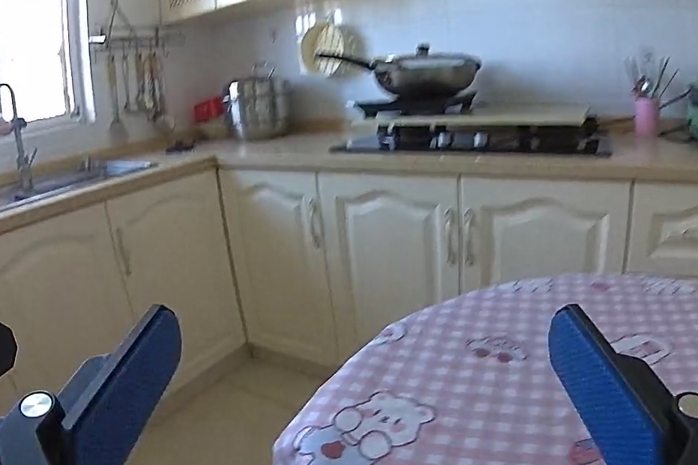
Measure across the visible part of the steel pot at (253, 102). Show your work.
True size: about 26.0 cm
Edge pixels: (223, 102), (289, 102)
Apparent size = 289 - 223 = 66 px
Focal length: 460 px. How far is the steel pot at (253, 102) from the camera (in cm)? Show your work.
Depth = focal length * true size / apparent size = 460 * 26.0 / 66 = 181.2 cm
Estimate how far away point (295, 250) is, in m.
1.374
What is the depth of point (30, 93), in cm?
148.8
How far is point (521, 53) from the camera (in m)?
1.441
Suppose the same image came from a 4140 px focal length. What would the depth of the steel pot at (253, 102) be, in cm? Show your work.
Depth = focal length * true size / apparent size = 4140 * 26.0 / 66 = 1630.9 cm
